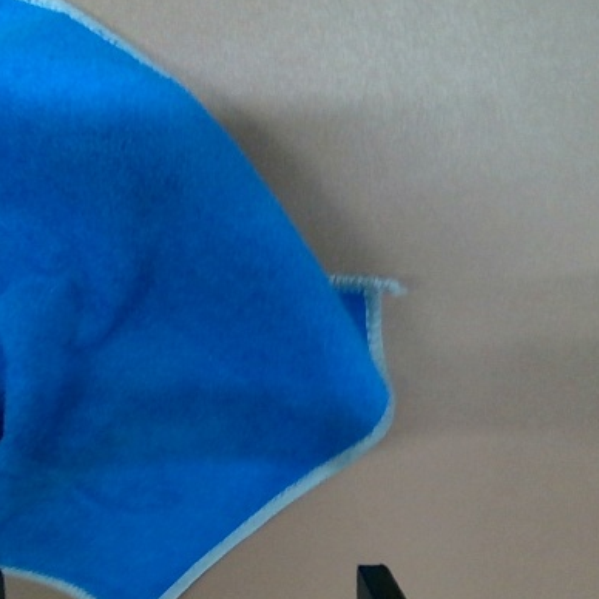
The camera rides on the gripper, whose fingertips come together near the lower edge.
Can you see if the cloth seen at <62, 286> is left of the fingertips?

yep

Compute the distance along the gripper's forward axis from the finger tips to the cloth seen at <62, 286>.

2.9 in

